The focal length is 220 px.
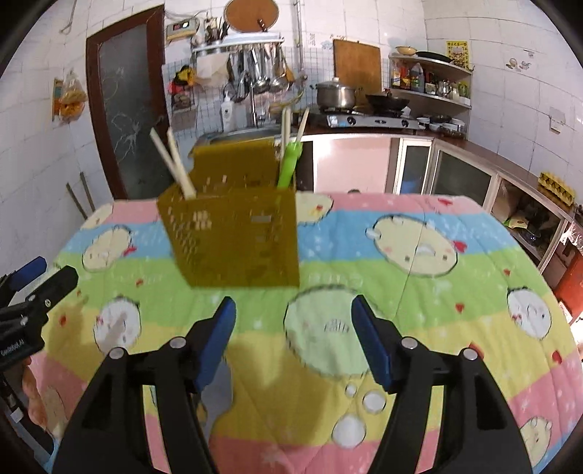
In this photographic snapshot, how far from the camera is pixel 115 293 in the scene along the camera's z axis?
0.861ft

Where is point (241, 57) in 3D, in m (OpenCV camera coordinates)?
(-0.325, -1.166, 1.059)

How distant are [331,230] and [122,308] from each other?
345 mm

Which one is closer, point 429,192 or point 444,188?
point 444,188

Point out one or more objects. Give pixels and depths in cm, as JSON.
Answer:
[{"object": "dark yellow perforated utensil holder", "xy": [233, 237], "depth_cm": 23.4}, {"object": "green frog-topped utensil", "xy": [288, 164], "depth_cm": 24.1}]

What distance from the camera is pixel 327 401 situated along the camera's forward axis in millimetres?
160

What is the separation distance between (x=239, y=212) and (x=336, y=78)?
1.32 m

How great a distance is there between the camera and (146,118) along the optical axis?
1.15 metres

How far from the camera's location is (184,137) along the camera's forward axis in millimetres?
1317

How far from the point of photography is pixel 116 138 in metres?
1.14

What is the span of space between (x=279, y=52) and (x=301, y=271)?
1.53 m

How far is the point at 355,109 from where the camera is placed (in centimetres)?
126.0

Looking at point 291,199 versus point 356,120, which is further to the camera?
point 356,120

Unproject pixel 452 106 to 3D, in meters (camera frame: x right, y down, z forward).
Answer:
(1.402, -1.164, 1.326)

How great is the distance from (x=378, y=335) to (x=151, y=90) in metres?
1.73

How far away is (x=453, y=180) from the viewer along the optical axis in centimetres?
118.0

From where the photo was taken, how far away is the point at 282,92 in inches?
50.99

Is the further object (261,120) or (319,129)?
(261,120)
